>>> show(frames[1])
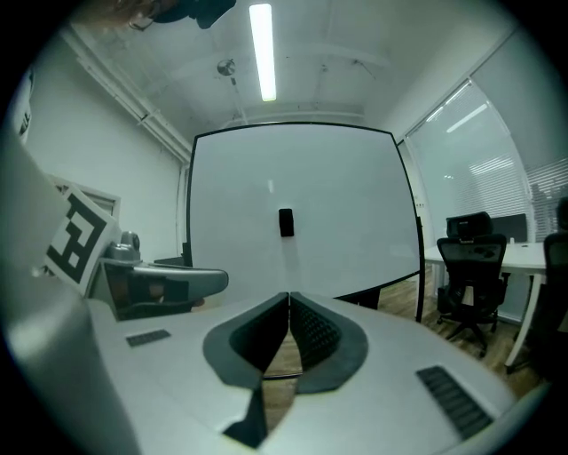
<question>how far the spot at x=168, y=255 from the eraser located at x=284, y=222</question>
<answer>93.2 inches</answer>
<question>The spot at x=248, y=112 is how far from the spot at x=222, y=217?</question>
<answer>102.9 inches</answer>
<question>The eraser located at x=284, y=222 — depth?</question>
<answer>19.8 inches</answer>
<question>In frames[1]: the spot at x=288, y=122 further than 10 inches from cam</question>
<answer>yes</answer>
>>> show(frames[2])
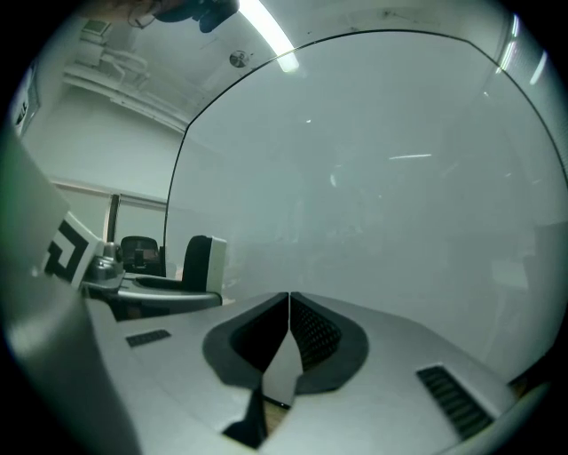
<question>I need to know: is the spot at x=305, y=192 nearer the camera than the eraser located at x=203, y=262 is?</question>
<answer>no</answer>
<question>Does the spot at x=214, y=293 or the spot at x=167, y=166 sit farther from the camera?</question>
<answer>the spot at x=167, y=166</answer>
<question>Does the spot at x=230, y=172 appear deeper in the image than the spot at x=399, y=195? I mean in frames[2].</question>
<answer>yes</answer>
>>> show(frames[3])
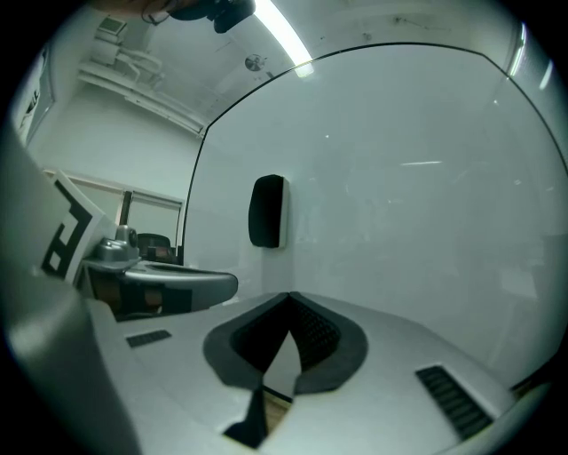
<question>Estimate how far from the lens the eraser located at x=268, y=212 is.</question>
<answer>7.3 inches</answer>
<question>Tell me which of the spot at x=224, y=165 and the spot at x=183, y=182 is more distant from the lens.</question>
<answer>the spot at x=183, y=182</answer>
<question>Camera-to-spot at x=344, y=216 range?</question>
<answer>6.3 inches</answer>
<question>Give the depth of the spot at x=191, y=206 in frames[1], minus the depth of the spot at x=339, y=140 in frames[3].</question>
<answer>13.8 inches</answer>
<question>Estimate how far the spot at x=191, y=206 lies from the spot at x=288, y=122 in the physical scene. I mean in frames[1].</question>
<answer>25.1 inches</answer>
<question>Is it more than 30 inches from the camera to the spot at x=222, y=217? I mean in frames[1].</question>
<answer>no</answer>
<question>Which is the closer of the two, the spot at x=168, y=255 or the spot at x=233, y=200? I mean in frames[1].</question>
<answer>the spot at x=233, y=200</answer>
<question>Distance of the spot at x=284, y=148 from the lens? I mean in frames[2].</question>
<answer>7.4 inches</answer>
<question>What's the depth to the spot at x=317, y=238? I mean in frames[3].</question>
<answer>6.8 inches</answer>
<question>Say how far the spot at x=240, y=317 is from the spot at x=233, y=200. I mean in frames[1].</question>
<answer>21.1 inches</answer>
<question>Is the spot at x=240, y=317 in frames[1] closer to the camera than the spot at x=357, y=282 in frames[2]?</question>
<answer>yes</answer>
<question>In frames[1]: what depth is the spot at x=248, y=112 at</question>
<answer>79.7 inches</answer>
